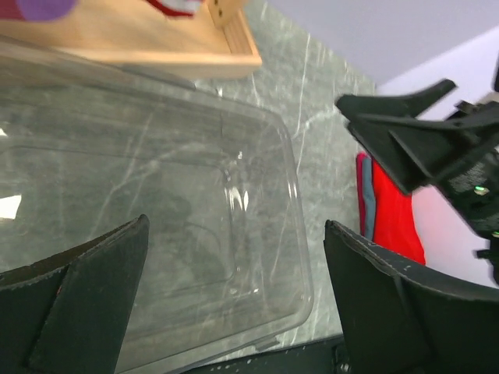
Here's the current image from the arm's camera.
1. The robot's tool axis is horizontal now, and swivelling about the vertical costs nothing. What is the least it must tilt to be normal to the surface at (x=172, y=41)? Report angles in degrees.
89°.
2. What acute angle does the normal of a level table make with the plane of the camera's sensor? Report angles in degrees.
47°.
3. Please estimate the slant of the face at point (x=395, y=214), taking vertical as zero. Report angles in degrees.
86°.
